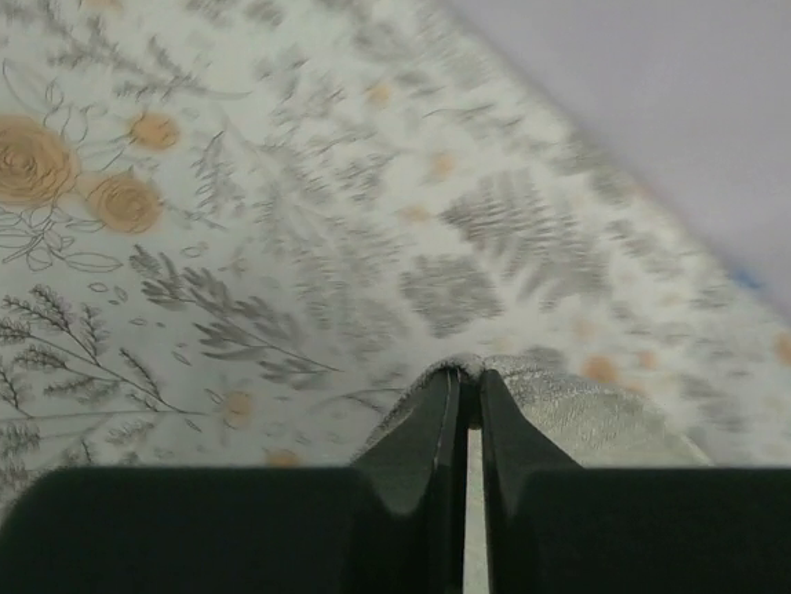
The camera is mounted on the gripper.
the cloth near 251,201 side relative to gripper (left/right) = left
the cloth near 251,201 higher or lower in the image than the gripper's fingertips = higher
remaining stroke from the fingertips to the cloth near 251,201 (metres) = 0.152
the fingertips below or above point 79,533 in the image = above
